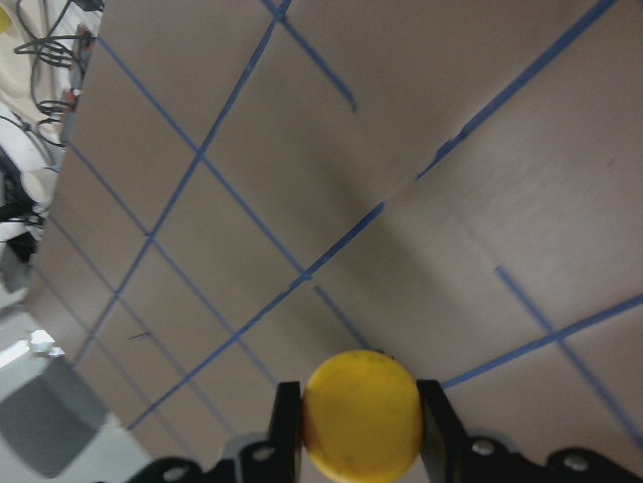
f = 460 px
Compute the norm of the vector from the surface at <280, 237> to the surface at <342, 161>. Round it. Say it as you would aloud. six inches
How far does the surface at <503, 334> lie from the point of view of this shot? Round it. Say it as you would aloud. nineteen inches
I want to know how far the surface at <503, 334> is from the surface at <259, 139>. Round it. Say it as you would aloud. fourteen inches
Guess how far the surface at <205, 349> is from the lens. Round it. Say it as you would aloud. thirty-one inches
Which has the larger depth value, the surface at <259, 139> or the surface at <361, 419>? the surface at <259, 139>
